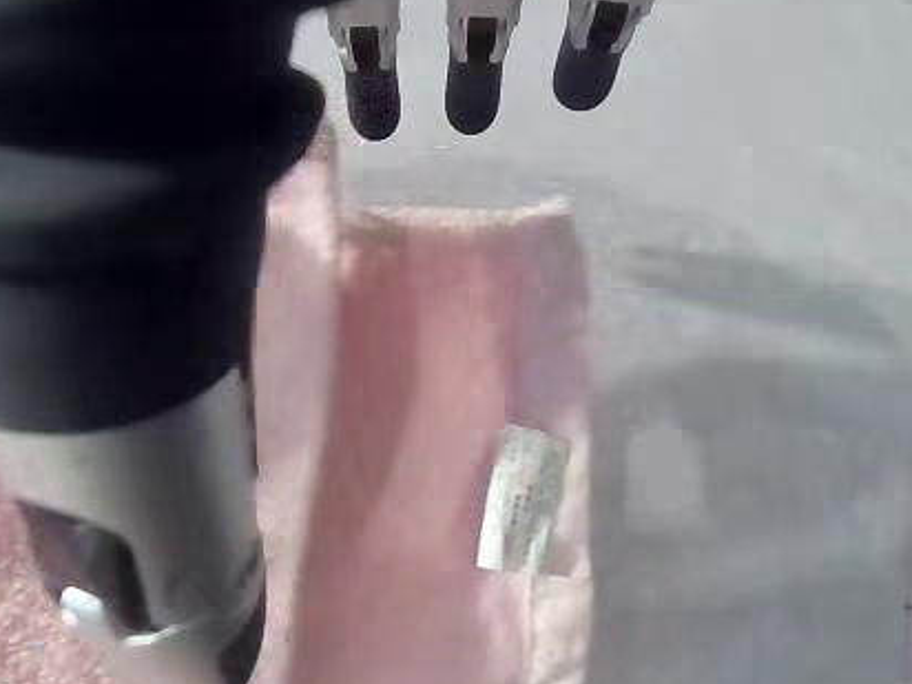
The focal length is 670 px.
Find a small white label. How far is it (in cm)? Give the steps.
Location: (521, 501)
Edge pixels: (505, 572), (539, 430)
Size in pixels = √((539 - 505)² + (572 - 430)²) = 146 px
True size ≈ 3.8 cm
Distance = focal length × true size / size in pixels = 670 × 3.8 / 146 = 17.4 cm
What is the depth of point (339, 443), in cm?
16.4
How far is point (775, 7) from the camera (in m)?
0.25
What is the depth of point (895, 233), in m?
0.26
